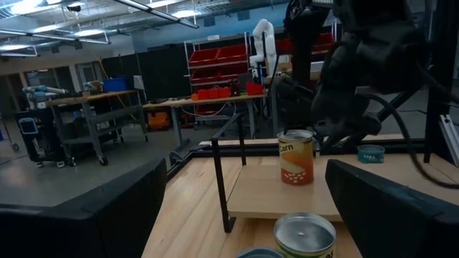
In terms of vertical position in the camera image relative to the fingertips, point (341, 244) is further down.
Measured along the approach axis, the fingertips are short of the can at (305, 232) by 4 inches.
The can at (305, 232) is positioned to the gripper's right.
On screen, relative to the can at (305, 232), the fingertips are higher.
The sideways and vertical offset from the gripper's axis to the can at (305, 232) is 3 inches right and 6 inches down.
